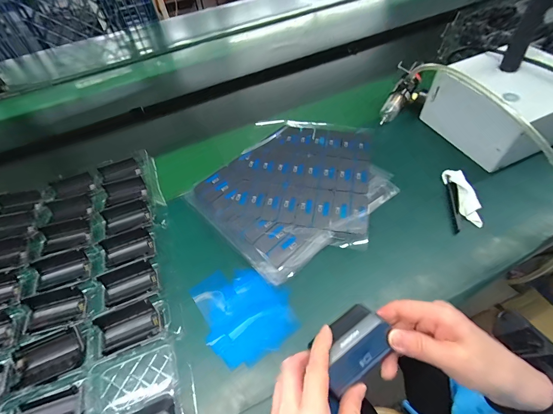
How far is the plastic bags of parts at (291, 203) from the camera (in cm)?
47.1
